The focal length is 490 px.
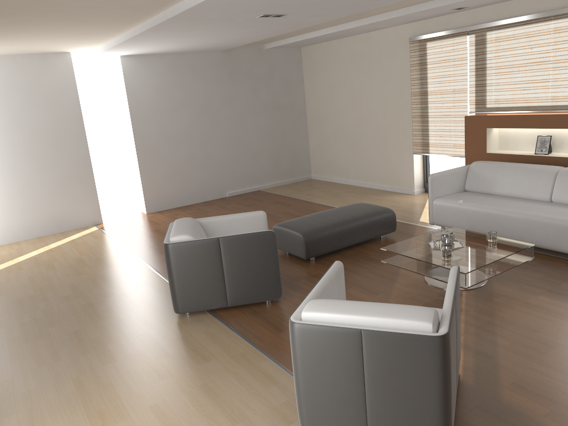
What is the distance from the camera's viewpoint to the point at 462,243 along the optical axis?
4.31 m

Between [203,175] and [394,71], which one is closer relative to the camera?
[394,71]

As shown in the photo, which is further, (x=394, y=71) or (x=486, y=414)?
(x=394, y=71)

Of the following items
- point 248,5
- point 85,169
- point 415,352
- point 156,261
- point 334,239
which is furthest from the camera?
point 85,169

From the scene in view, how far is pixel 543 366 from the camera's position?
294cm

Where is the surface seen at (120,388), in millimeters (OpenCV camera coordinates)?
(-1050, 1125, 3152)

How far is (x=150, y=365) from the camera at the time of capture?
3.40 metres

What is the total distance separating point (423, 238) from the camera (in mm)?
4564

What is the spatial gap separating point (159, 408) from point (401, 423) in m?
1.43

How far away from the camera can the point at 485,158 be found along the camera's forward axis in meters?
6.34

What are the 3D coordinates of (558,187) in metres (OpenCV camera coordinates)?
(2.80, -0.26, 5.01)

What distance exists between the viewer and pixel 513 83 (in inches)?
232

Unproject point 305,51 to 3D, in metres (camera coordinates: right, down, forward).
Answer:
(0.40, -3.01, 9.19)

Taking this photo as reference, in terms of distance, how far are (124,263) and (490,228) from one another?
4035mm

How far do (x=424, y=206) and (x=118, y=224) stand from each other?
15.1 ft

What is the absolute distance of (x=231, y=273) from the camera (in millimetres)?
4024

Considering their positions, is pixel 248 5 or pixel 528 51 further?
pixel 528 51

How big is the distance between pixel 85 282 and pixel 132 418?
8.72 feet

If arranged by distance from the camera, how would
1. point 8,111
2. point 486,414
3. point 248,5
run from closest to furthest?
point 486,414
point 248,5
point 8,111

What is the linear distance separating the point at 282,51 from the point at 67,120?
3.96 m

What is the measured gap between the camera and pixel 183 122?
823cm

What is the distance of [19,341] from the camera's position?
3.95 meters

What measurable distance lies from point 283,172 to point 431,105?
3342 mm
